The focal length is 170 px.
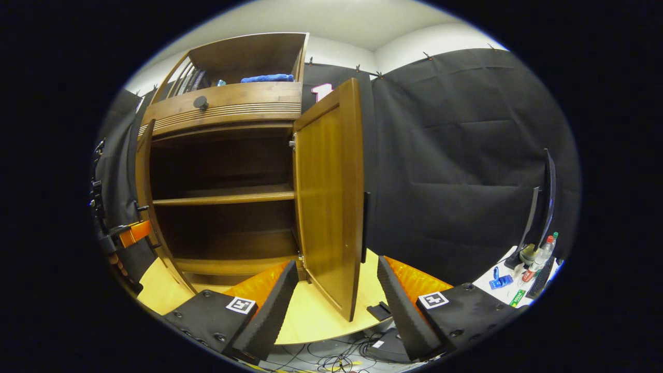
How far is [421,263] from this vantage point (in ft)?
2.954

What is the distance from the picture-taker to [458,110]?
62.2 centimetres

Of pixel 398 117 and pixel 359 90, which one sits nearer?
pixel 359 90

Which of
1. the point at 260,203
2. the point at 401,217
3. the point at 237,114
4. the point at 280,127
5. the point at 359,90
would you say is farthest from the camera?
the point at 401,217

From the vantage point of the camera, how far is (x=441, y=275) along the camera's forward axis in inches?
29.95

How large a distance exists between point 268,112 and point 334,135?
11.10 inches

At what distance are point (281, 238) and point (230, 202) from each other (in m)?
0.470

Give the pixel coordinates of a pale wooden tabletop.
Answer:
(316, 316)

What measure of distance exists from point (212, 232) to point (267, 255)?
0.451 meters

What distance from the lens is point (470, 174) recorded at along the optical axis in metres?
0.643

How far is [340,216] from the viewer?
0.255 metres

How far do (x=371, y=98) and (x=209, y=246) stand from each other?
1592mm

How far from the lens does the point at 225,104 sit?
13.22 inches

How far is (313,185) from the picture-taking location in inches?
13.70

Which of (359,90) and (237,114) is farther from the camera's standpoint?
(237,114)

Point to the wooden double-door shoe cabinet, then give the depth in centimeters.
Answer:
[222, 103], 33.2 centimeters

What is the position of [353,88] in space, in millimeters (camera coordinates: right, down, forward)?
(27, -152, 179)

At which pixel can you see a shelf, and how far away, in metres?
(222, 196), 0.441 metres

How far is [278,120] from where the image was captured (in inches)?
16.54

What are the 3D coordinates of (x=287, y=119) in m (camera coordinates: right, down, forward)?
(-0.131, -0.229, 0.418)
